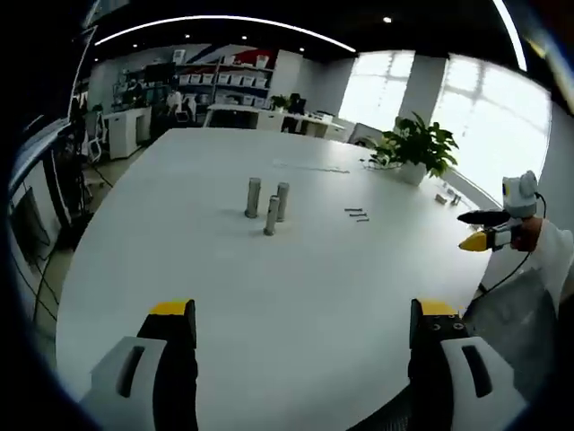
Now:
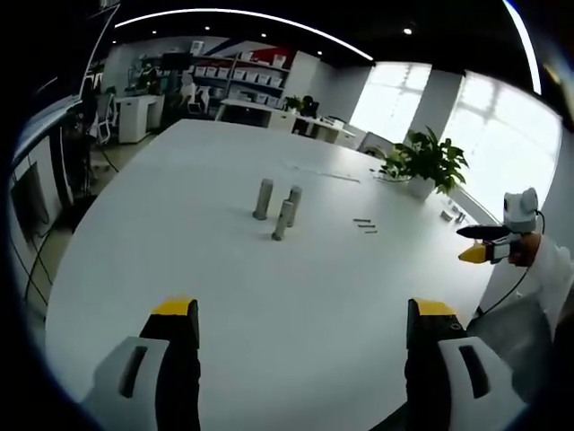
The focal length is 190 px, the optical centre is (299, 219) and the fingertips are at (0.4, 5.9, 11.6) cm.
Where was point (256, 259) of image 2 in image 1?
[249, 254]
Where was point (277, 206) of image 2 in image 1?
[266, 203]
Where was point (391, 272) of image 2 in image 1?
[385, 258]
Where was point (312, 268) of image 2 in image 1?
[304, 259]
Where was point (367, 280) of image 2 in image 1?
[360, 267]
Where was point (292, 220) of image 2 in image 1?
[283, 215]
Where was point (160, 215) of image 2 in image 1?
[155, 223]
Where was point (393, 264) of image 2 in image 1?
[386, 250]
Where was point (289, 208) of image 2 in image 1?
[276, 203]
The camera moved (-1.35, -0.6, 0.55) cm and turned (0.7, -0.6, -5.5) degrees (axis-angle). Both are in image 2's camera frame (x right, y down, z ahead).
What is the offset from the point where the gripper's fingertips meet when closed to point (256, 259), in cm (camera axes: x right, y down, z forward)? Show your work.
Match in image 1: (249, 254)
Lens distortion: small
With the camera's turn undone = (249, 254) rotated by (-0.7, 0.6, 5.5) degrees = (248, 251)
Parallax in x = 248 - 256 = -8 px, too small to triangulate
Depth by eye ≈ 24.0 cm
Right of the camera ≈ -5.6 cm
Down from the camera ≈ 5.1 cm
From the fingertips = (right, down, depth) - fingertips = (-5.6, 5.1, 24.0) - (0.4, 5.9, 11.6) = (-6.0, -0.8, 12.4) cm
Is that point where the fingertips would close? no
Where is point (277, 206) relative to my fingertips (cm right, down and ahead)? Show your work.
Match in image 1: (266, 203)
Lens distortion: small
With the camera's turn undone = (266, 203) rotated by (-0.7, 0.6, 5.5) degrees = (270, 202)
Parallax in x = 270 - 277 = -7 px, too small to triangulate
Depth by eye ≈ 35.6 cm
Right of the camera = (x - centre x) · depth / focal length = (277 - 299) · 35.6 / 190 = -4.1 cm
Down from the camera = (y - centre y) · depth / focal length = (206 - 219) · 35.6 / 190 = -2.4 cm
From the fingertips = (right, down, depth) - fingertips = (-4.1, -2.4, 35.6) - (0.4, 5.9, 11.6) = (-4.5, -8.3, 24.0) cm
Is that point where the fingertips would close? no
